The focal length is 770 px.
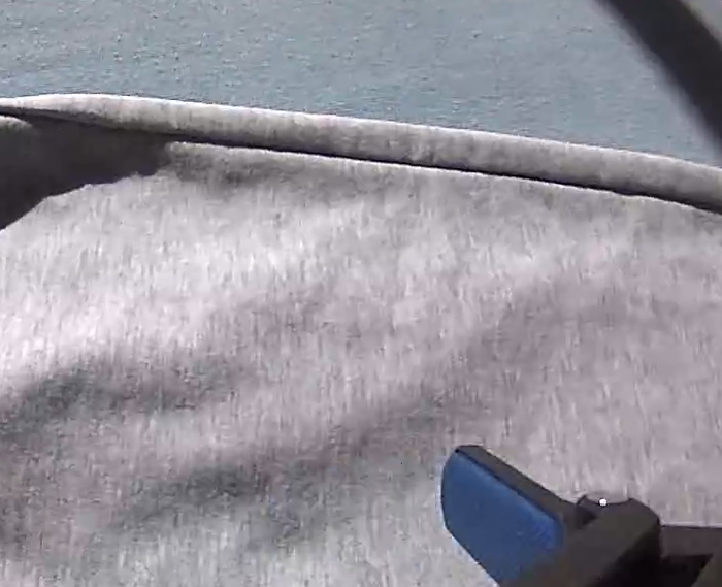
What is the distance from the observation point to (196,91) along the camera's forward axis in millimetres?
237

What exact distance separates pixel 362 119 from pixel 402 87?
3.2 centimetres

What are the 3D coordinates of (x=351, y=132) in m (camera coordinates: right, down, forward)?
(-0.002, -0.048, 0.233)

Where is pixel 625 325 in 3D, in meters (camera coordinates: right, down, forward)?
(0.080, 0.010, 0.224)

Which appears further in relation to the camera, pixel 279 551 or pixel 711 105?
pixel 711 105

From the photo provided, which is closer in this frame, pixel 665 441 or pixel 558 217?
pixel 665 441

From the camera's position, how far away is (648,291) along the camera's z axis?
235 mm

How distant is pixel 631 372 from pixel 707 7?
0.807 feet

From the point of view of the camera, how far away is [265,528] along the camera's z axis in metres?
0.167

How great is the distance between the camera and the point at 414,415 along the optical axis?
0.192 metres

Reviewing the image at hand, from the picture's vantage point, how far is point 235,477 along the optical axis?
0.172 metres

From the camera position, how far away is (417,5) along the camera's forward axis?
11.43 inches

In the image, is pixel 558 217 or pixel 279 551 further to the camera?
pixel 558 217

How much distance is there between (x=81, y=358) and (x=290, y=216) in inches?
2.87

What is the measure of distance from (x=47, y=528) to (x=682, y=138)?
0.261m

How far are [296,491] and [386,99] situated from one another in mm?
138

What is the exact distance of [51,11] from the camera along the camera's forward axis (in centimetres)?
24.4

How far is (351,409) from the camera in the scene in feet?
0.617

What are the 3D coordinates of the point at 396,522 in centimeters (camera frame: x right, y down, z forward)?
(0.9, 5.2, 17.5)

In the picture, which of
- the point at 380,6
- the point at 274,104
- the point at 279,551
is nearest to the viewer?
the point at 279,551

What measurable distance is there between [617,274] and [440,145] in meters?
0.068

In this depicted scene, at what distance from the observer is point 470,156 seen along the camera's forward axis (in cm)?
24.3

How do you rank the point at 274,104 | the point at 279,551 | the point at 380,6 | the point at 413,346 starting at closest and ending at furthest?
the point at 279,551, the point at 413,346, the point at 274,104, the point at 380,6
